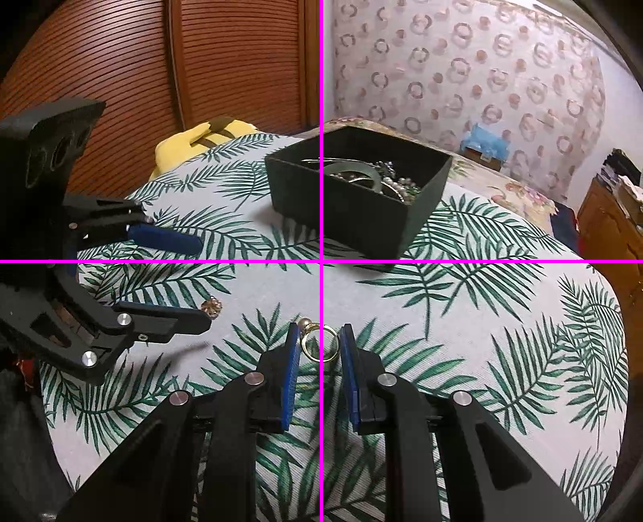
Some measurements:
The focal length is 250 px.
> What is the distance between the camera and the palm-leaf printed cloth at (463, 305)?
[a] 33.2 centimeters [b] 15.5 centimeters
b
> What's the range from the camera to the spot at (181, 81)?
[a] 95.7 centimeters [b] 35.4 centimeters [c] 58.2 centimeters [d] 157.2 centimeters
c
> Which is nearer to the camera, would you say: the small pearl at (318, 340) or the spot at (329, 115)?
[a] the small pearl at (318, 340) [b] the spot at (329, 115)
a
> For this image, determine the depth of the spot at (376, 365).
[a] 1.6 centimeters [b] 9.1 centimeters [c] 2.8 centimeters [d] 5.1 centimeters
b
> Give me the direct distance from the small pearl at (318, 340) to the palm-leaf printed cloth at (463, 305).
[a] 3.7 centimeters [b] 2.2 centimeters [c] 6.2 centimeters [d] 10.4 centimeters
d
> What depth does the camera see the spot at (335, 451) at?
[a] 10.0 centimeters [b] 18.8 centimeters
a
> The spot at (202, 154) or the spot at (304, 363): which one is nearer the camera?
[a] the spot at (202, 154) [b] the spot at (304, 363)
b
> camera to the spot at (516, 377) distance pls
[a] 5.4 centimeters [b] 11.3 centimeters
b
